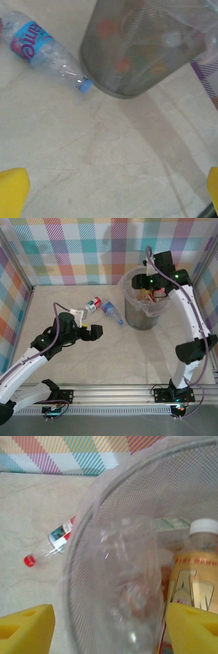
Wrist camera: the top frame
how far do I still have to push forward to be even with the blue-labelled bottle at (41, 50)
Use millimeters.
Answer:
That'd be 271mm.
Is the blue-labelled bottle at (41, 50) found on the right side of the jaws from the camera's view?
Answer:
No.
